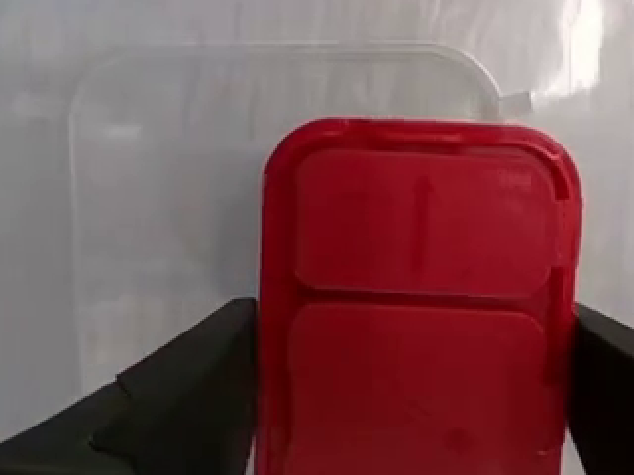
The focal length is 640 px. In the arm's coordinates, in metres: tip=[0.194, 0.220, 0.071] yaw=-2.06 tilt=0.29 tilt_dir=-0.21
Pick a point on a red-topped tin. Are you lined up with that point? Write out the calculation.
Red-topped tin: at (415, 351)
Going straight down, the gripper lands at: (405, 325)
Gap right in the image ≈ 0.001 m
Gap up in the image ≈ 0.000 m
Image right, in the arm's axes = (cos(yaw), sin(yaw)) = (cos(-2.06), sin(-2.06)) = (-0.470, -0.883)
Image up, in the arm's axes = (-sin(yaw), cos(yaw)) = (0.883, -0.470)
Move = gap right · image right + gap up · image up = 0.001 · (-0.470, -0.883) + 0.000 · (0.883, -0.470) = (0.000, -0.001) m
Target = tip + move = (0.194, 0.220) + (0.000, -0.001) = (0.194, 0.219) m
Distance to move = √(0.000² + (-0.001)²) = 0.001 m
Lined up (within 0.02 m)? 0.001 < 0.02, so yes
